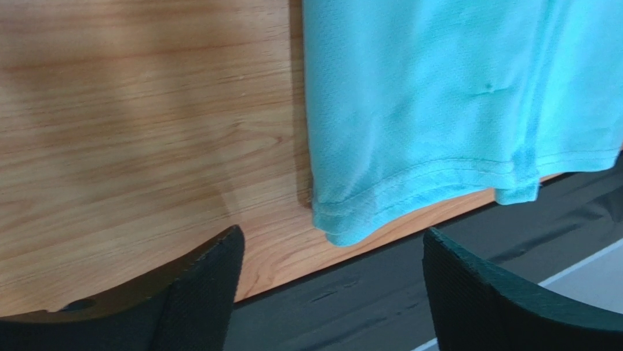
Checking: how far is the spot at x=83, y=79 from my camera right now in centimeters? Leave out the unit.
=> 11.1
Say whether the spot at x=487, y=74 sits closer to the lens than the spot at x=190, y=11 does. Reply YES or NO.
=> NO
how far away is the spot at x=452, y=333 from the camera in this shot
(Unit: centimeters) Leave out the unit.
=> 10.5
